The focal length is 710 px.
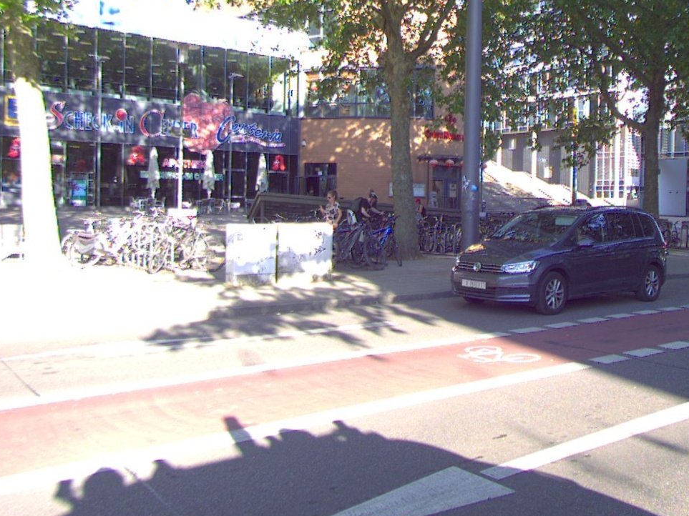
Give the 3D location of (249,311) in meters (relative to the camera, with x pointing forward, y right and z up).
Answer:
(10.40, -1.34, -0.72)

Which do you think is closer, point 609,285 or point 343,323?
point 343,323

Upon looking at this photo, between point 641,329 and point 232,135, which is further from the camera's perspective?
point 232,135

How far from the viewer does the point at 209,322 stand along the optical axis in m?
9.51

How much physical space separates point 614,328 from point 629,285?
10.1ft

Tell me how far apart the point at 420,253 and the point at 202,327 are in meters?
10.4

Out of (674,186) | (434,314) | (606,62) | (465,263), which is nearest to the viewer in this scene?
(434,314)

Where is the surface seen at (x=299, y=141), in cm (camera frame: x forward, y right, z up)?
(4659, -289, 733)

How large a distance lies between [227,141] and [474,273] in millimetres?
35019

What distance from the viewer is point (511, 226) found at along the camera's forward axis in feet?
39.7

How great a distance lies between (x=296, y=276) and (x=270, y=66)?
9.91 meters

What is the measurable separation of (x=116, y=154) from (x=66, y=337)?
122ft

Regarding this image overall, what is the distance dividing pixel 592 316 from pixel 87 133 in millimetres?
35111

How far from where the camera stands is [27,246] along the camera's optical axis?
13.6 meters

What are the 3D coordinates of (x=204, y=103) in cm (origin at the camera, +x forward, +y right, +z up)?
(4299, -832, 895)

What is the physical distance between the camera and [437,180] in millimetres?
49999

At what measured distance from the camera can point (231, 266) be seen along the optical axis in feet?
40.1

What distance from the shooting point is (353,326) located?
9.16 meters

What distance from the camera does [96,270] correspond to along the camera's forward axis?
14.2m

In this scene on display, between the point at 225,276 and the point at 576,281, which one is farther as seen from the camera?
the point at 225,276

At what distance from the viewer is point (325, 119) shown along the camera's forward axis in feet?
149

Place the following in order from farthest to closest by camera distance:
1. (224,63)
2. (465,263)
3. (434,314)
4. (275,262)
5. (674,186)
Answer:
(674,186) > (224,63) > (275,262) > (465,263) > (434,314)

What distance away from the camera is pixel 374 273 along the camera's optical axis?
45.9 ft
